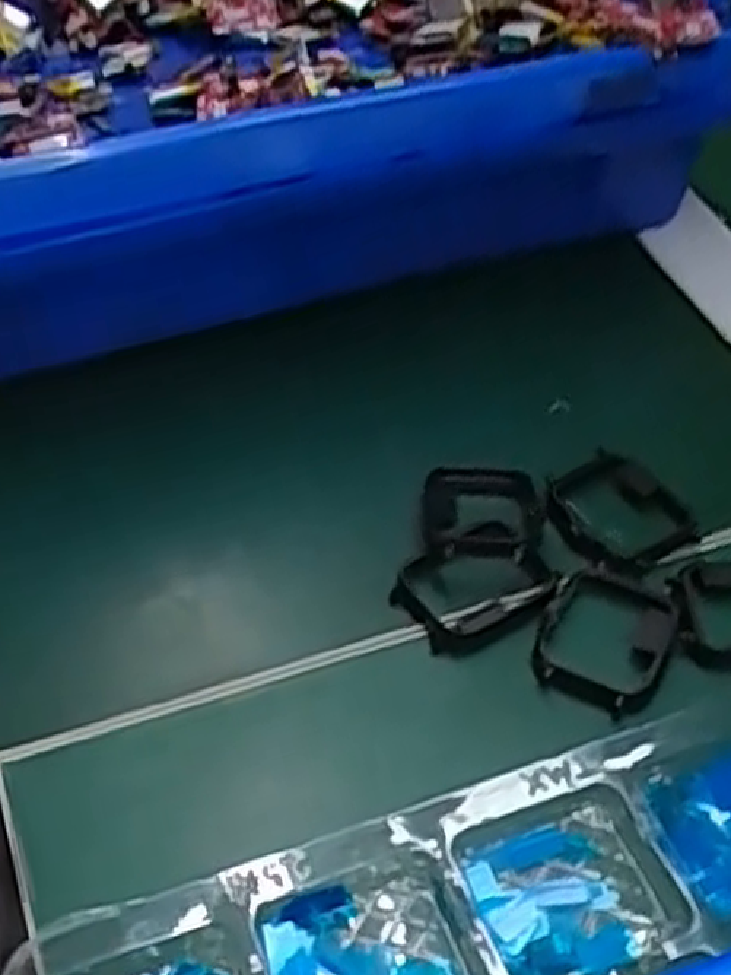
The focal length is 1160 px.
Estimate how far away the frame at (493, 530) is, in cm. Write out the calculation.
Endpoints: (419, 513), (544, 512)
Real size ≈ 4.0 cm
Size in the image = √((544 − 419)² + (513 − 512)²) = 125 px
Depth = focal length × real size ÷ size in the image = 1160 × 4.0 ÷ 125 = 37.1 cm
